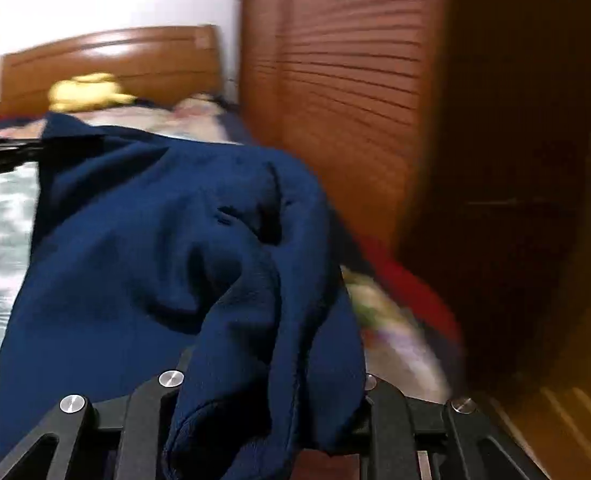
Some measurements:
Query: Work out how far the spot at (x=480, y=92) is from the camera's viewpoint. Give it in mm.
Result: Approximately 383 millimeters.
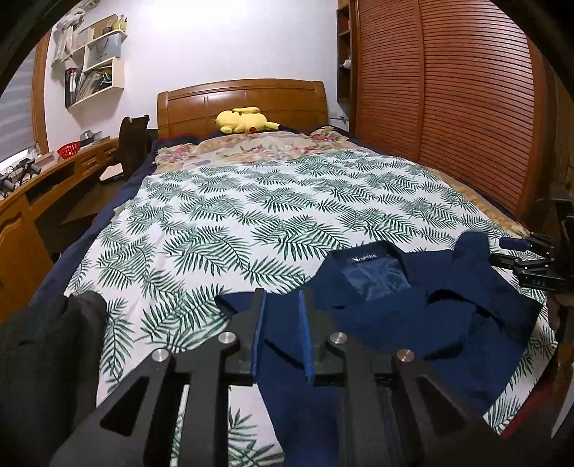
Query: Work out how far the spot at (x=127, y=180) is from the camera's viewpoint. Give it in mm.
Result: Approximately 961 millimeters.
